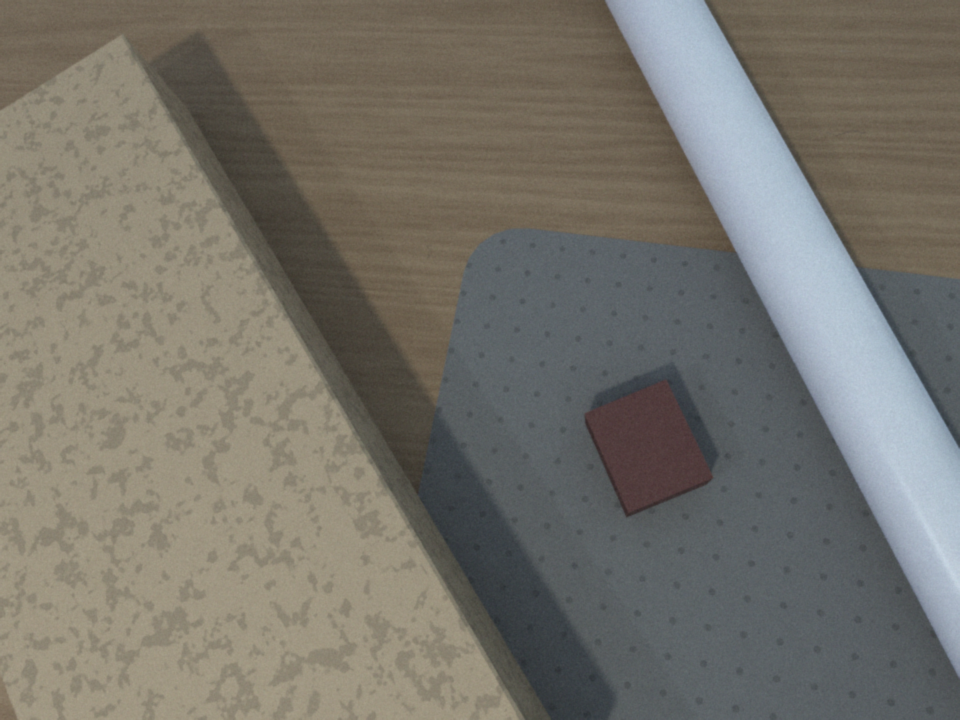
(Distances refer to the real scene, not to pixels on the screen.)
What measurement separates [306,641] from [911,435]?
0.151m

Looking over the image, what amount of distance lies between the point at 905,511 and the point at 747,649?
0.053m

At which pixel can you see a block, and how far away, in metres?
[647,448], 0.217 metres

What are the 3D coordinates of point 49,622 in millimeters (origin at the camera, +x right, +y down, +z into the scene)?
(-104, 64, 199)

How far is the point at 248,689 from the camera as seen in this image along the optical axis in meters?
0.189

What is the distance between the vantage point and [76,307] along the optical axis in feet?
0.727

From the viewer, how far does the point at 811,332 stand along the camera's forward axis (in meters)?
0.212

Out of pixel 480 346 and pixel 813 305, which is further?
pixel 480 346

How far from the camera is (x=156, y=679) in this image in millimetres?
192

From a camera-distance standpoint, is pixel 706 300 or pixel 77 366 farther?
pixel 706 300

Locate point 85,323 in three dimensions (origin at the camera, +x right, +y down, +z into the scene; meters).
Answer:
(-0.105, -0.010, 0.220)

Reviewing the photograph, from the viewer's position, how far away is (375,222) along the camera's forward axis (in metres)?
0.263

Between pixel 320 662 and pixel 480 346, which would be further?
pixel 480 346

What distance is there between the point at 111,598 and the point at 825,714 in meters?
0.179

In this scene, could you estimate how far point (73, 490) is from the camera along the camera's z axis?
0.682 ft

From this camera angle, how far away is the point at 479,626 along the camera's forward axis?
0.651 feet

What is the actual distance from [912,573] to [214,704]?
16.8 centimetres

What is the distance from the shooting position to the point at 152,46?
29.4cm
